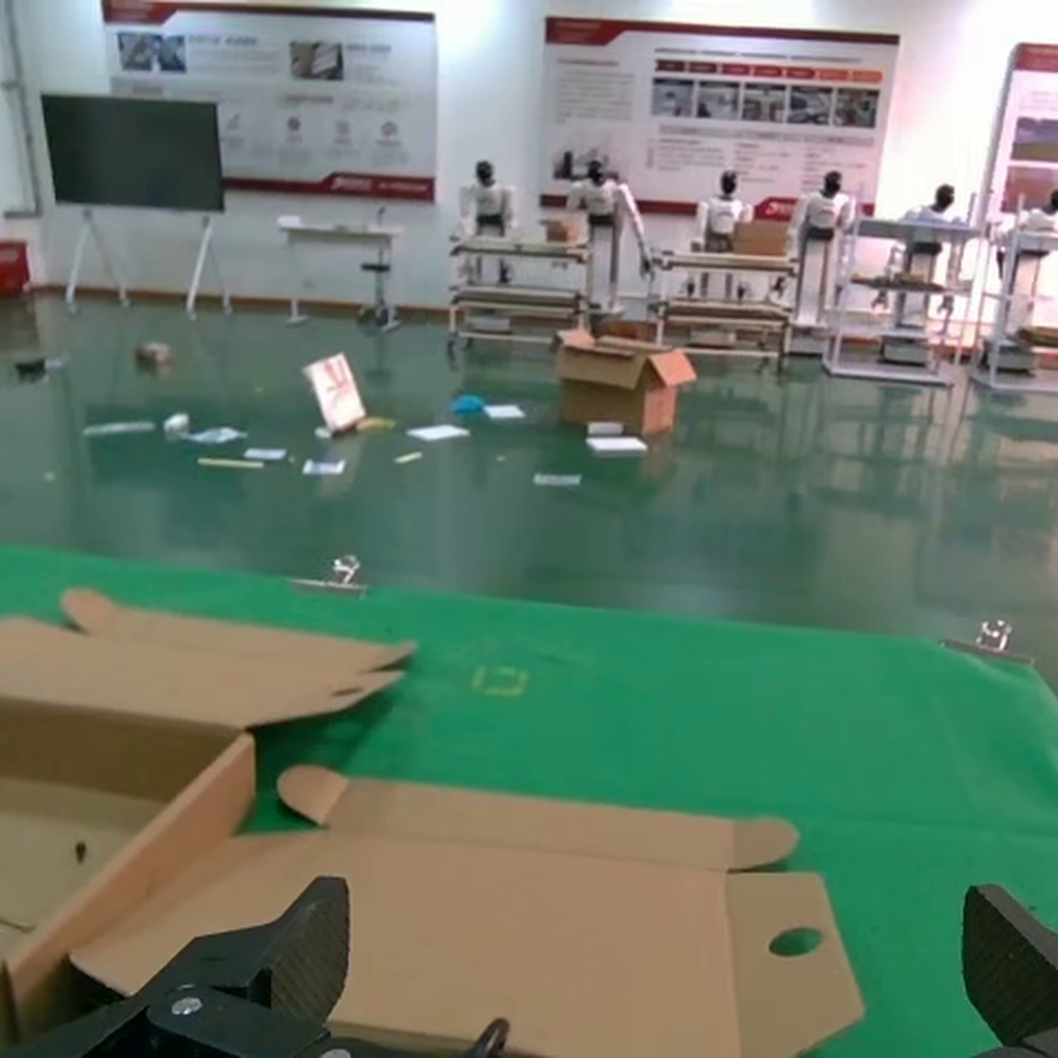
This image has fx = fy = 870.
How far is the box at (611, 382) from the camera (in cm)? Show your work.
True size ~ 59.4 cm
Edge pixels: (559, 374), (674, 392)
Apparent size = sqrt((674 - 559)**2 + (392 - 374)**2) = 116 px
Distance = focal length * true size / apparent size = 870 * 59.4 / 116 = 445.5 cm
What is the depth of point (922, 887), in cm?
48.8
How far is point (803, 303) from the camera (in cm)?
575.2
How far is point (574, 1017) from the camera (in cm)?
38.3
